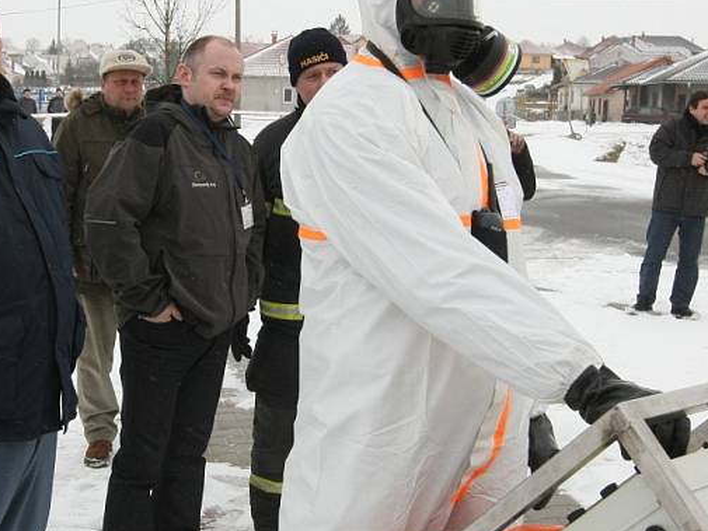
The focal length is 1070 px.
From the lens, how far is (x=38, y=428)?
9.40ft

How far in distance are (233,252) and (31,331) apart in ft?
3.77

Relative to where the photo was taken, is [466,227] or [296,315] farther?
[296,315]

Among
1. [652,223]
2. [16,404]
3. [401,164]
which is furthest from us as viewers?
[652,223]

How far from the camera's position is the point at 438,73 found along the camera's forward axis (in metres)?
2.61

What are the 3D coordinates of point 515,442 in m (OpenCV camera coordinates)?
(0.39, 0.43, 2.63)

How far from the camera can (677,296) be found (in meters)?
9.25

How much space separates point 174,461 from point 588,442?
7.74 ft

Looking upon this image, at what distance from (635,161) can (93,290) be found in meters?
28.3

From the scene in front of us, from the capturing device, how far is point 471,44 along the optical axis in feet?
8.42

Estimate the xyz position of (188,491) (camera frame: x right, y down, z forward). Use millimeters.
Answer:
(-607, 829, 3897)

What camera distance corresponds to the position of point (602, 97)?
74687 mm

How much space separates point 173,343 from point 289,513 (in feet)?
4.35

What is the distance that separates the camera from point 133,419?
11.9 ft

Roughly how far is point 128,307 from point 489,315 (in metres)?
1.89

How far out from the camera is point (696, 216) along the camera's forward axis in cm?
928

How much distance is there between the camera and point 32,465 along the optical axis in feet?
9.94

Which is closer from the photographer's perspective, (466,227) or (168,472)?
(466,227)

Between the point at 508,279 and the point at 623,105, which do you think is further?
the point at 623,105

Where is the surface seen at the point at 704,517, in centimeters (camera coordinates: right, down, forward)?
(54, 39, 167)

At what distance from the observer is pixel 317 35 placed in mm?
4560

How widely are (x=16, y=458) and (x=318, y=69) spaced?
2.24 m

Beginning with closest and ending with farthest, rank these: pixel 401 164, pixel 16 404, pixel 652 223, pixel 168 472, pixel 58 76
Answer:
pixel 401 164
pixel 16 404
pixel 168 472
pixel 652 223
pixel 58 76
